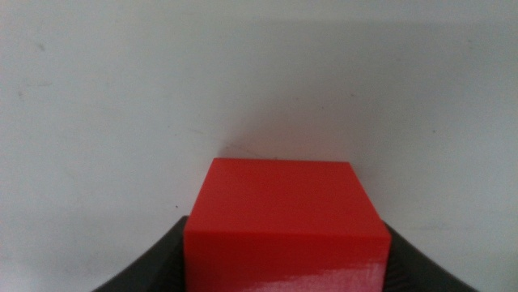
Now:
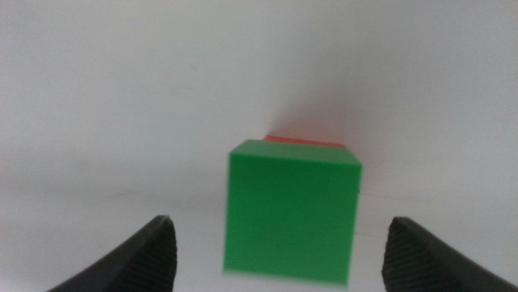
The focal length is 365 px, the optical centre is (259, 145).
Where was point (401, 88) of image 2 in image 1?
[419, 35]
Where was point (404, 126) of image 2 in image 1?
[429, 105]
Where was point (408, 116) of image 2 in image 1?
[435, 87]
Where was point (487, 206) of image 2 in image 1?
out of view
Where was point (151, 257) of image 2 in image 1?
on the gripper
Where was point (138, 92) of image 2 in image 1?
out of view
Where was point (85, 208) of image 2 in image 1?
out of view
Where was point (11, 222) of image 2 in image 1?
out of view
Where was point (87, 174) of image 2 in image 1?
out of view
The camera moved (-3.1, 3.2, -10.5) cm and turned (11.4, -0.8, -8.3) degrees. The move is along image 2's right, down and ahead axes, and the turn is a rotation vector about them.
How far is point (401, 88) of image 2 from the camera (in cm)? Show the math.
Match in image 1: (419, 35)
Lens distortion: small
With the camera's turn undone = (419, 35) rotated by (-11.4, 0.8, 8.3) degrees = (428, 134)
Parallax in y = 134 - 88 = 46 px
Pixels from centre = 134 - 145 = -11 px
Depth = (focal length * move down - pixels from centre * move ahead) / parallax = (365 * 3.2 - (-11) * (-10.5)) / 46 = (1168 - 115.5) / 46 = 1052.5 / 46 = 22.9 cm
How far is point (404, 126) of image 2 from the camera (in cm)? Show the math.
Match in image 1: (429, 105)
Lens distortion: small
With the camera's turn undone = (429, 105) rotated by (-11.4, 0.8, 8.3) degrees = (435, 203)
Parallax in y = 203 - 126 = 77 px
Pixels from centre = 203 - 145 = 58 px
Depth = (focal length * move down - pixels from centre * move ahead) / parallax = (365 * 3.2 - 58 * (-10.5)) / 77 = (1168 - (-609)) / 77 = 1777 / 77 = 23.1 cm
